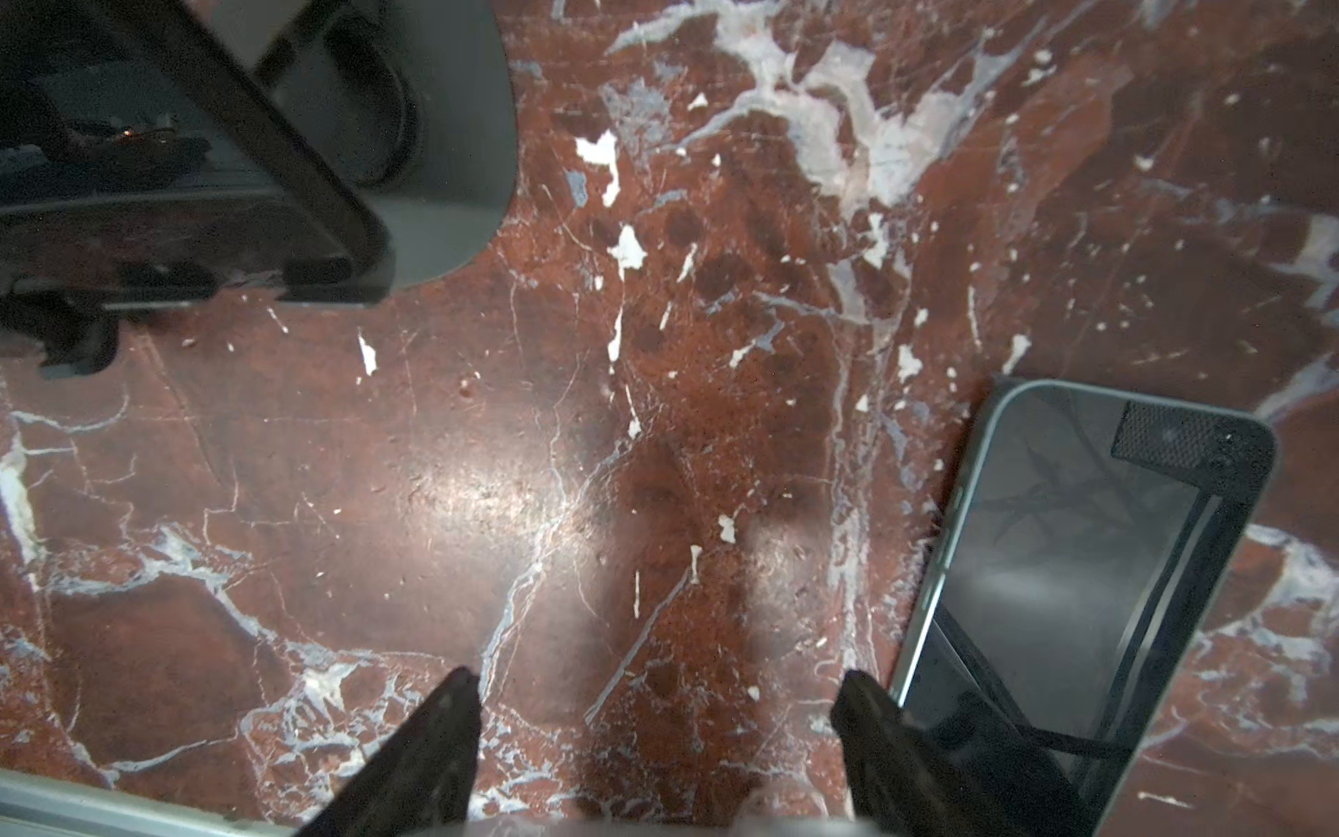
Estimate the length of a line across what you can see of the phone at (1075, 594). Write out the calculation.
True span ≈ 7.8 cm
Opposite edges: (941, 534), (1187, 645)
Span in pixels = √((1187 - 941)² + (645 - 534)²) = 270 px
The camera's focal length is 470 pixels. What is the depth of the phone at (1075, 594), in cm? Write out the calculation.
Distance = focal length × true span / span in pixels = 470 × 7.8 / 270 = 13.6 cm
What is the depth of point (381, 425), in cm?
14.5
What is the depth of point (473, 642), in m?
0.160
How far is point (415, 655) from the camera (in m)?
0.163
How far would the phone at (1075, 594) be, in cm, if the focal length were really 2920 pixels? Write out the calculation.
Distance = focal length × true span / span in pixels = 2920 × 7.8 / 270 = 84.4 cm
